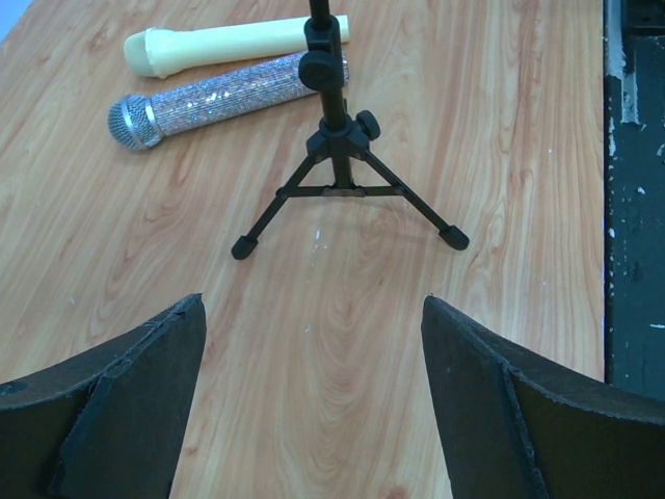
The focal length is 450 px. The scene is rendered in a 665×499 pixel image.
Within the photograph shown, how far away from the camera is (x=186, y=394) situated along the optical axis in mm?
125

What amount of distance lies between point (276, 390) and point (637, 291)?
25.6 centimetres

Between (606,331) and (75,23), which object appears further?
(75,23)

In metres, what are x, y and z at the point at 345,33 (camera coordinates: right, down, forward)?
(0.012, -0.215, 0.449)

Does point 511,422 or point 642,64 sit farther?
point 642,64

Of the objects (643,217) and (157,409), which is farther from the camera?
(643,217)

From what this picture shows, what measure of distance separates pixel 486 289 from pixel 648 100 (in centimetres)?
21.8

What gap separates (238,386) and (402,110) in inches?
10.91

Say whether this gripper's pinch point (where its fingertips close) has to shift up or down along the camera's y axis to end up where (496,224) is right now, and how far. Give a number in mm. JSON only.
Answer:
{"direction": "up", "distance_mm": 38}

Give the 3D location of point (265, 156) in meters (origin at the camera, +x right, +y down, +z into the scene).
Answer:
(-0.062, -0.086, 0.414)

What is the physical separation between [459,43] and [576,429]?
448 mm

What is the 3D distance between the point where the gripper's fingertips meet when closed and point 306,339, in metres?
0.187

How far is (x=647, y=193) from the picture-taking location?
0.339 meters

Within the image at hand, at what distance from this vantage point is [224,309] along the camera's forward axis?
350 mm

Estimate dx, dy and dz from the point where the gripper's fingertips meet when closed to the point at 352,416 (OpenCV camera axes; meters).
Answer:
(0.020, 0.093, 0.152)

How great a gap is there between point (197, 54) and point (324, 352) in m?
0.333

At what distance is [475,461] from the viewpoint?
4.02 inches

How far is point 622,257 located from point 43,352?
45.0cm

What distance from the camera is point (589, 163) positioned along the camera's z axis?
1.184 feet

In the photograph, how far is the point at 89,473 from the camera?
70 mm

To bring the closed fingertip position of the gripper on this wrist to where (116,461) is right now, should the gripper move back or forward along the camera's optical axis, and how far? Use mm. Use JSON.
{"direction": "back", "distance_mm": 69}

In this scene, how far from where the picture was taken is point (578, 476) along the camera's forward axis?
0.064 m

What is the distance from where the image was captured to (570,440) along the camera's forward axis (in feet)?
0.216

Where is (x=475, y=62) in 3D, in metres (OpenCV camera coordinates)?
(0.134, -0.175, 0.427)

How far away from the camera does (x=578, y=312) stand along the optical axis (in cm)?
31.0

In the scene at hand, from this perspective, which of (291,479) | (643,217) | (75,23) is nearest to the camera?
(291,479)

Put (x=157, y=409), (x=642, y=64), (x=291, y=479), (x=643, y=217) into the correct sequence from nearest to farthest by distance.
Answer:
(x=157, y=409)
(x=291, y=479)
(x=643, y=217)
(x=642, y=64)
